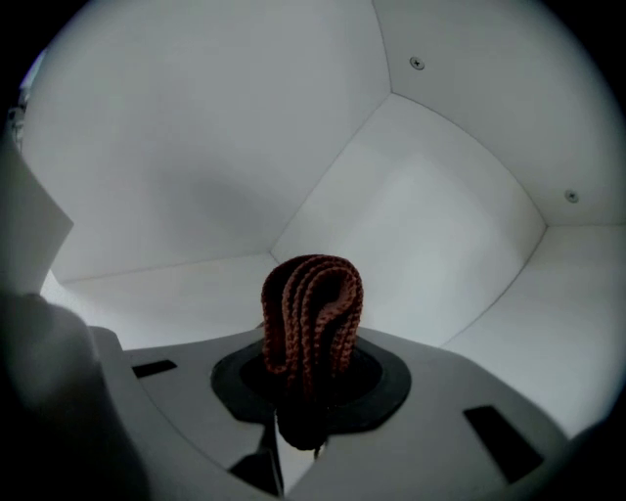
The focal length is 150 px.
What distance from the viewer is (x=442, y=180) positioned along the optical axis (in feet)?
0.392

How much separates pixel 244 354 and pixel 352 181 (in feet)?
0.599

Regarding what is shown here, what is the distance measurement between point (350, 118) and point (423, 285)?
0.203m

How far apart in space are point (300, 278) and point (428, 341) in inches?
7.26

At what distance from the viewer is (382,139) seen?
0.458ft

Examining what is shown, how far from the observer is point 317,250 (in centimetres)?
18.5

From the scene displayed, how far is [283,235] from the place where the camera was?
20.4 cm

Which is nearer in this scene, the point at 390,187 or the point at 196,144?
the point at 196,144

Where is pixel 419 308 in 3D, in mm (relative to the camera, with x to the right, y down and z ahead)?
(118, 68, 141)

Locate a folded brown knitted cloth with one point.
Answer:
(313,313)

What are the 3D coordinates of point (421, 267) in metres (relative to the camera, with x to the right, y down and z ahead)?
(0.114, 0.020, 0.139)

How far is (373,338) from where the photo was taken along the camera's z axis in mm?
76

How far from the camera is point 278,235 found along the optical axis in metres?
0.205

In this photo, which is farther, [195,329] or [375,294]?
[375,294]

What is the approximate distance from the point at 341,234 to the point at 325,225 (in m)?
0.023

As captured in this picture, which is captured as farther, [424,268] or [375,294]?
[375,294]

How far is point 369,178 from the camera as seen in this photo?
0.502 ft

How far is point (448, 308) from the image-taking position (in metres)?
0.126
